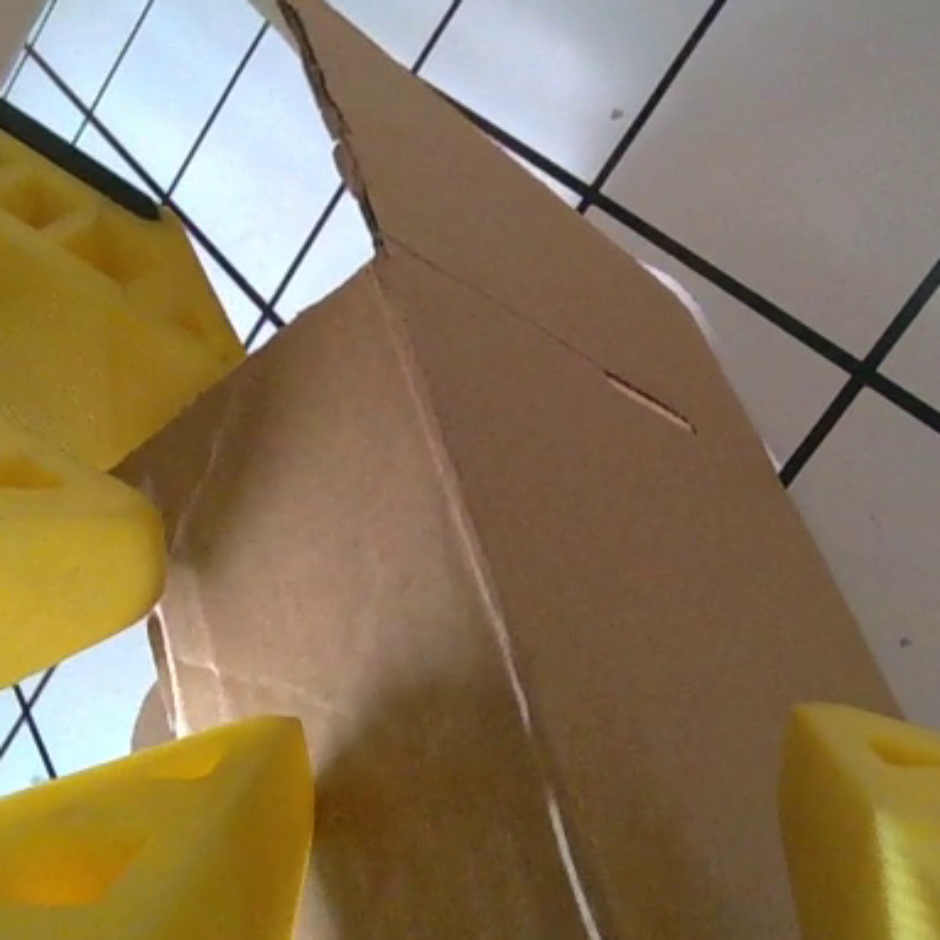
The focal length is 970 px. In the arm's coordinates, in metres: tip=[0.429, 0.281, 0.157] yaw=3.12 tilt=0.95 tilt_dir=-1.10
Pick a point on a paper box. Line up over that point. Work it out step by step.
Paper box: at (474, 543)
Spot straight below the gripper: (541, 760)
Gap right in the picture ≈ 0.001 m
Gap up in the picture ≈ 0.019 m
Picture right, in the arm's axes = (cos(yaw), sin(yaw)) = (cos(3.12), sin(3.12)) = (-1.000, 0.022)
Picture up, in the arm's axes = (-sin(yaw), cos(yaw)) = (-0.022, -1.000)
Move = gap right * picture right + gap up * picture up = 0.001 * (-1.000, 0.022) + 0.019 * (-0.022, -1.000) = (-0.001, -0.019) m
Target = tip + move = (0.429, 0.281) + (-0.001, -0.019) = (0.428, 0.262) m
Distance to move = sqrt((-0.001)^2 + (-0.019)^2) = 0.019 m
Lined up to begin with (within 0.02 m)? 0.019 < 0.02, so yes
